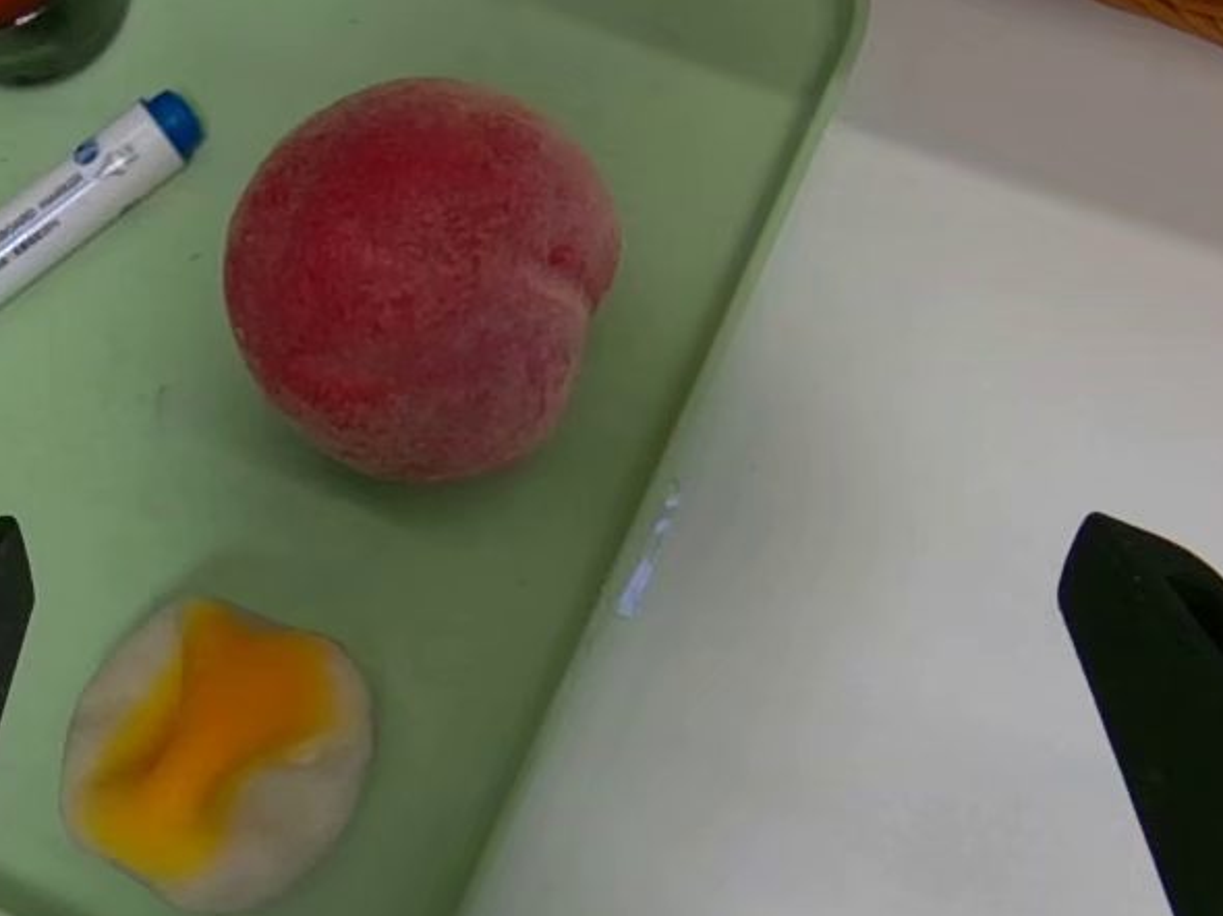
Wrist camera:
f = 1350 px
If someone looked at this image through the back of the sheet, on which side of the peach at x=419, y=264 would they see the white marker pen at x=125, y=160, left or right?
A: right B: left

A: right

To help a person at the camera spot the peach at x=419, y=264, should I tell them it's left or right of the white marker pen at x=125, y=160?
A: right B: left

A: right

